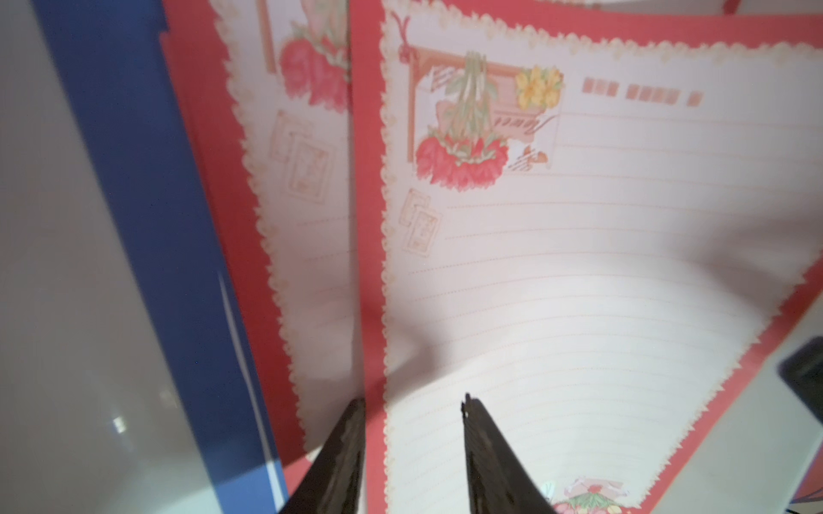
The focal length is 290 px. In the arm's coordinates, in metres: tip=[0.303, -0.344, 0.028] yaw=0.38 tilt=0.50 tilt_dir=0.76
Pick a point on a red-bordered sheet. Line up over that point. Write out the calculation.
Red-bordered sheet: pixel (493, 115)
Going straight down, the gripper lands at: (400, 394)
Error right in the picture: about 0.024 m
Error up in the picture: about 0.086 m
Picture right, in the arm's axes = (cos(yaw), sin(yaw)) = (cos(0.38), sin(0.38)) = (0.929, 0.371)
Picture up, in the arm's axes = (-sin(yaw), cos(yaw)) = (-0.371, 0.929)
Move = error right * picture right + error up * picture up = 0.024 * (0.929, 0.371) + 0.086 * (-0.371, 0.929) = (-0.010, 0.089) m
Target = tip + move = (0.303, -0.344) + (-0.010, 0.089) = (0.293, -0.255) m
Distance to move = sqrt((-0.010)^2 + 0.089^2) = 0.090 m
Lined up to begin with (within 0.02 m)? 0.090 >= 0.02, so no
